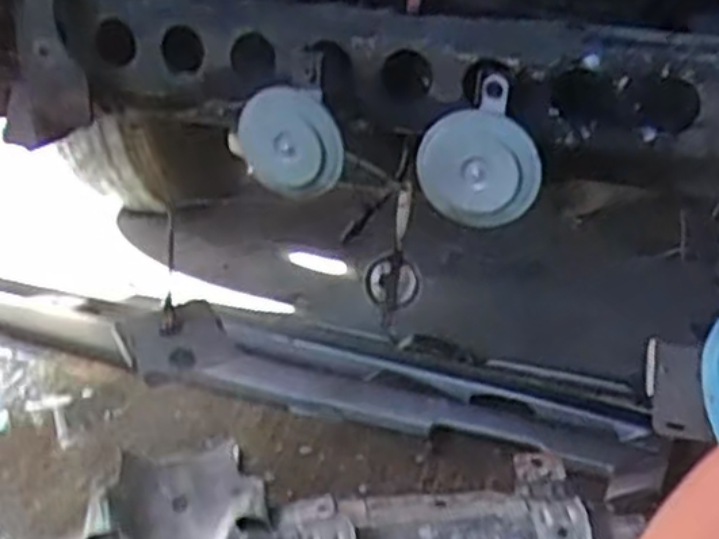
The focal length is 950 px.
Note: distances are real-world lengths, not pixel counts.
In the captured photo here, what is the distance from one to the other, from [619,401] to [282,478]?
1.641 ft

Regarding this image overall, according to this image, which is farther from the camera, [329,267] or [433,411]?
[329,267]

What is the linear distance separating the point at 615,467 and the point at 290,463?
1.382ft

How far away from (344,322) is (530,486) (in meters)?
0.75

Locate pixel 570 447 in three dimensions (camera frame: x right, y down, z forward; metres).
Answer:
(0.279, 0.235, 1.256)

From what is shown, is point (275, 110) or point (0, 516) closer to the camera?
point (275, 110)

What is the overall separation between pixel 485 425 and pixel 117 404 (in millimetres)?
514

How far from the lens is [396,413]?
1298mm

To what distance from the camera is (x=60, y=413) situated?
4.389 ft

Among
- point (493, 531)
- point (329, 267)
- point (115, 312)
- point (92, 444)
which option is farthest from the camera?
point (329, 267)

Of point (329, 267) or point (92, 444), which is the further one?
point (329, 267)

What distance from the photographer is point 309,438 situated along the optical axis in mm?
1251

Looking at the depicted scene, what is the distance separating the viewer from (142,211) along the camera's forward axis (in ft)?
6.79

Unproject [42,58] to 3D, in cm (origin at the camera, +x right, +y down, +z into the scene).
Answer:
(-32.7, -21.7, 98.0)

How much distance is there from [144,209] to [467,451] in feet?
3.50

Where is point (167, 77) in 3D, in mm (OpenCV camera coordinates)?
(-210, -209, 1037)

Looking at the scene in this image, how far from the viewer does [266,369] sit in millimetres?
1343

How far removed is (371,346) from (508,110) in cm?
67.3

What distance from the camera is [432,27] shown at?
0.91m

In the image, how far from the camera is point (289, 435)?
1.25 metres

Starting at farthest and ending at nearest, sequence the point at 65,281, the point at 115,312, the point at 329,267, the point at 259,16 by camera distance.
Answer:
the point at 65,281 > the point at 329,267 > the point at 115,312 > the point at 259,16

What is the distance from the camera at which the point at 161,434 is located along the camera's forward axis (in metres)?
1.31

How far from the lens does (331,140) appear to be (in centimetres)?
86.7
